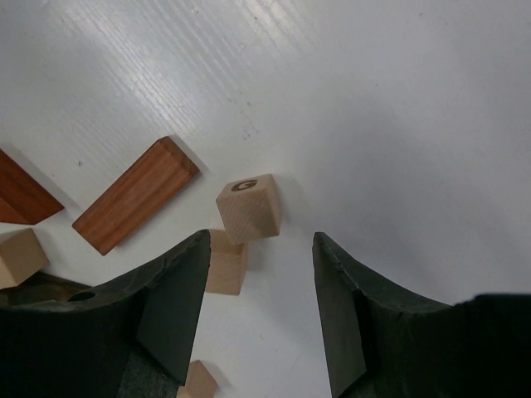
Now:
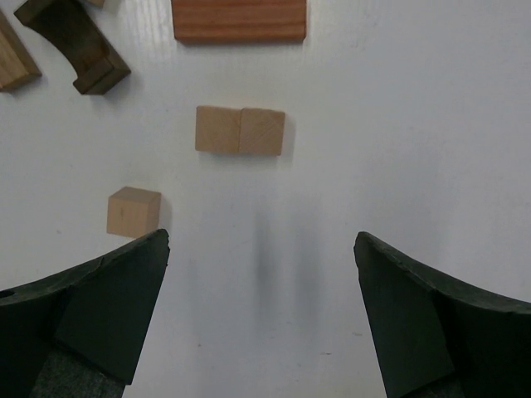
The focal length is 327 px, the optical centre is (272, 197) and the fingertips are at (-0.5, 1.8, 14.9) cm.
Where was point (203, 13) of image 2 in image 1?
[104, 222]
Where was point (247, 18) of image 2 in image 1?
[137, 199]
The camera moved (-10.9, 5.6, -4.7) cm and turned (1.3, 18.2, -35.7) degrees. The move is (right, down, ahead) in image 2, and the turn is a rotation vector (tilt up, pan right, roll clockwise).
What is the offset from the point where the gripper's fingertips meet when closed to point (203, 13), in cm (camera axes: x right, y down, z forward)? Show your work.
Match in image 1: (104, 222)
Lens distortion: small
Corrected for the turn = (104, 222) rotated by (-1.3, -18.2, 35.7) degrees = (-30, 70)
Shift in x = -30 - 203 = -233 px
Pixels from centre = -30 - 272 = -302 px
Depth = (focal length × move right - pixels from centre × move ahead) / shift = (327 × (-10.9) - (-302) × (-4.7)) / (-233) = (-3564.3 - 1419.4) / (-233) = -4983.7 / (-233) = 21.4 cm
Right of the camera ≈ -4.5 cm
Down from the camera ≈ -12.2 cm
Offset = (right, down, depth) - fingertips = (-4.5, -12.2, 21.4) - (-0.5, 1.8, 14.9) = (-4.0, -14.0, 6.5) cm
Between the fingers? no
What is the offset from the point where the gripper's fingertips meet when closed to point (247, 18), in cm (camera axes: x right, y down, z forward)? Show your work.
Match in image 1: (137, 199)
Lens distortion: small
Corrected for the turn = (137, 199) rotated by (-1.3, -18.2, 35.7) degrees = (29, 76)
Shift in x = 29 - 247 = -218 px
Pixels from centre = 29 - 272 = -243 px
Depth = (focal length × move right - pixels from centre × move ahead) / shift = (327 × (-10.9) - (-243) × (-4.7)) / (-218) = (-3564.3 - 1142.1) / (-218) = -4706.4 / (-218) = 21.6 cm
Right of the camera = (x - centre x) × depth / focal length = (247 - 272) × 21.6 / 327 = -1.7 cm
Down from the camera = (y - centre y) × depth / focal length = (18 - 197) × 21.6 / 327 = -11.8 cm
Offset = (right, down, depth) - fingertips = (-1.7, -11.8, 21.6) - (-0.5, 1.8, 14.9) = (-1.2, -13.6, 6.7) cm
Between the fingers? no
